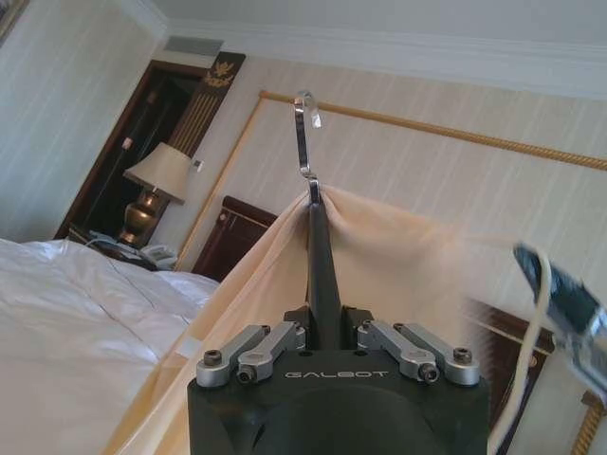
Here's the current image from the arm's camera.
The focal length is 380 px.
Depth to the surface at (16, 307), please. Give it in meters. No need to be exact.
0.9 m.

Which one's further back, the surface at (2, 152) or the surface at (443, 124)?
The surface at (2, 152).

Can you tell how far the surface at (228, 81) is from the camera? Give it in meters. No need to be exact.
2.9 m.

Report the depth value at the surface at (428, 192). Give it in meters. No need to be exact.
2.0 m.

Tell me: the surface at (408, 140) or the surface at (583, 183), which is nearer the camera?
The surface at (583, 183).

